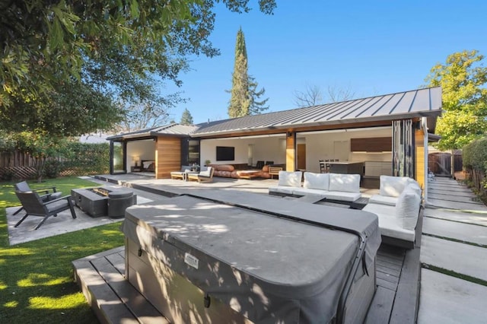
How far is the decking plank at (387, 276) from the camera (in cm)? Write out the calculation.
Edge pixels: (376, 273), (398, 279)
Actual size ~ 26.9 cm
Size in the image = sqrt((398 - 376)**2 + (279 - 273)**2) = 23 px
Focal length ~ 230 px
Depth = focal length * actual size / size in the image = 230 * 26.9 / 23 = 269.0 cm
